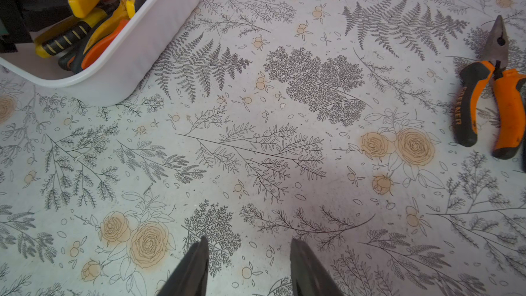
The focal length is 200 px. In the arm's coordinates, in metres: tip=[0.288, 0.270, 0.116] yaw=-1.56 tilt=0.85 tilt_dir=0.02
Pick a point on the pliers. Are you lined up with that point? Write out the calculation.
Pliers: pixel (477, 74)
Going straight down, the gripper lands at: (249, 242)
Error right in the image ≈ 0.243 m
Error up in the image ≈ 0.155 m
Image right, in the arm's axes = (cos(yaw), sin(yaw)) = (cos(-1.56), sin(-1.56)) = (0.011, -1.000)
Image up, in the arm's axes = (-sin(yaw), cos(yaw)) = (1.000, 0.011)
Move = error right * image right + error up * image up = 0.243 * (0.011, -1.000) + 0.155 * (1.000, 0.011) = (0.158, -0.241) m
Goal = tip + move = (0.288, 0.270) + (0.158, -0.241) = (0.446, 0.029) m
Distance to move = sqrt(0.158^2 + (-0.241)^2) = 0.288 m
Lined up (within 0.02 m)? 0.288 >= 0.02, so no
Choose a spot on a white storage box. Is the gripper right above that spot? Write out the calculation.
White storage box: pixel (109, 80)
Going straight down, the gripper lands at: (249, 242)
Error right in the image ≈ -0.148 m
Error up in the image ≈ 0.145 m
Image right, in the arm's axes = (cos(yaw), sin(yaw)) = (cos(-1.56), sin(-1.56)) = (0.011, -1.000)
Image up, in the arm's axes = (-sin(yaw), cos(yaw)) = (1.000, 0.011)
Move = error right * image right + error up * image up = -0.148 * (0.011, -1.000) + 0.145 * (1.000, 0.011) = (0.143, 0.150) m
Goal = tip + move = (0.288, 0.270) + (0.143, 0.150) = (0.431, 0.420) m
Distance to move = sqrt(0.143^2 + 0.150^2) = 0.207 m
Lined up (within 0.02 m)? 0.207 >= 0.02, so no
